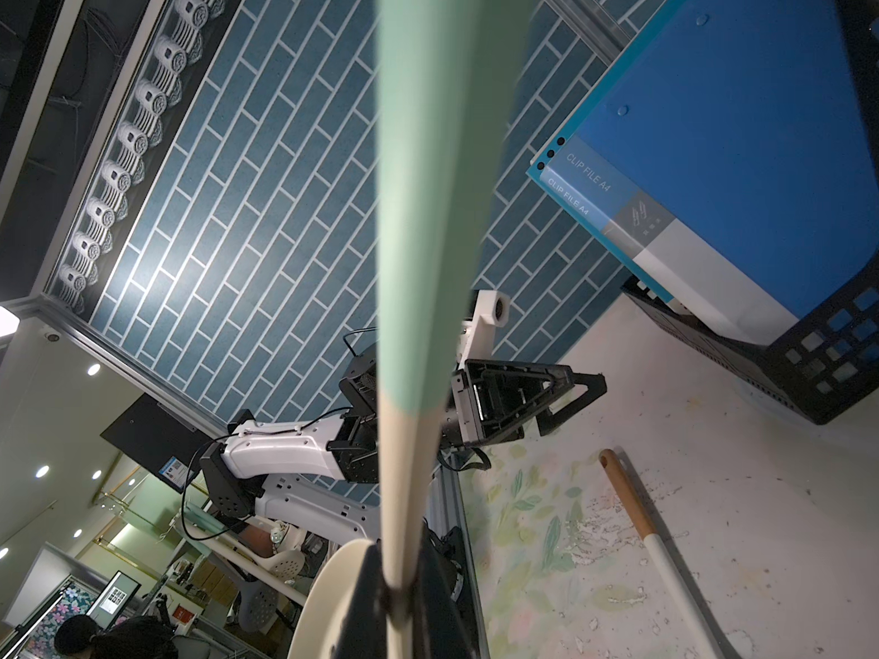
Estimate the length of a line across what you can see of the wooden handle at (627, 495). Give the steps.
Physical span ≈ 10.4 cm
Endpoints: (603, 450), (648, 534)
Span in the image = √((648 - 603)² + (534 - 450)²) = 95 px
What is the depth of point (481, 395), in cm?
31.5
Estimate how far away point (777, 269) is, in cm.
32.6
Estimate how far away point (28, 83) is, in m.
1.538
